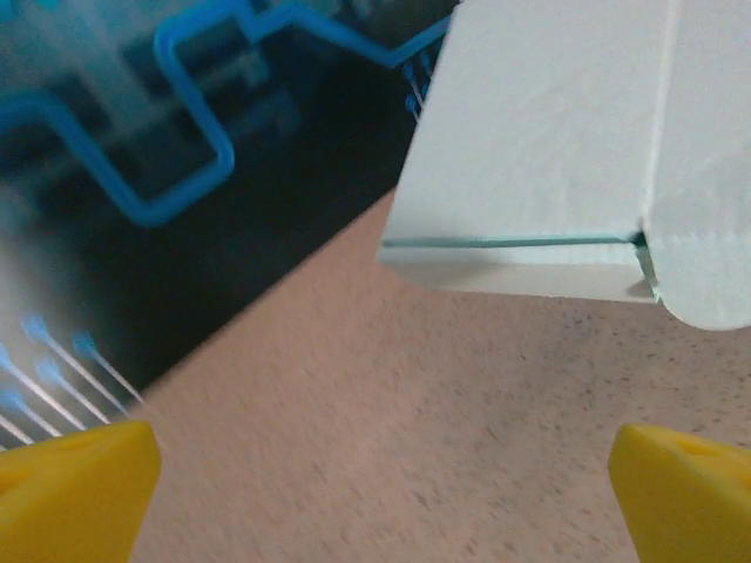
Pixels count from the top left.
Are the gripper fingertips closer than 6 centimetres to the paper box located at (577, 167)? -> No
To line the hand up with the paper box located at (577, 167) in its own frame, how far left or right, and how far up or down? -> 6.5 centimetres right, 3.8 centimetres up
